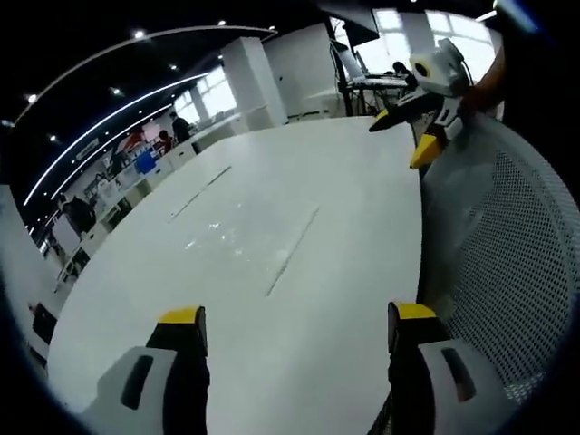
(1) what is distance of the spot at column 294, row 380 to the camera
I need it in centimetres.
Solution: 13.8
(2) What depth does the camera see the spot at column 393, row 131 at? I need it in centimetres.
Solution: 51.8
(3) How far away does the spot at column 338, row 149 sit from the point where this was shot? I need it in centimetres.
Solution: 50.2
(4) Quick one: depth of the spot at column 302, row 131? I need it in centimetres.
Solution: 74.0
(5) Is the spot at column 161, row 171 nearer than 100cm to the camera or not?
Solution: No
